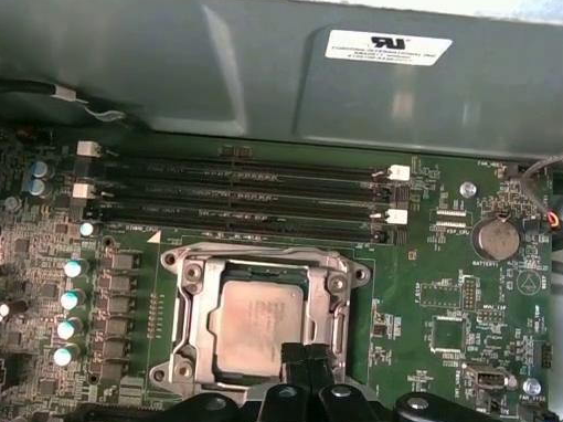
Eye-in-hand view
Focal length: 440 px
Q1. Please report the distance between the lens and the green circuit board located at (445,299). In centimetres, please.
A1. 21.9 centimetres.

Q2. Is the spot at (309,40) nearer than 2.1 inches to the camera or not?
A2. Nope.

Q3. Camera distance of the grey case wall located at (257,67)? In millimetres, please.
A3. 133 millimetres.

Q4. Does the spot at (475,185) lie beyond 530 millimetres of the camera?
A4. Nope.

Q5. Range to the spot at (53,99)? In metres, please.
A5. 0.181 metres.

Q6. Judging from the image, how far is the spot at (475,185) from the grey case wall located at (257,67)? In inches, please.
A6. 5.6 inches.

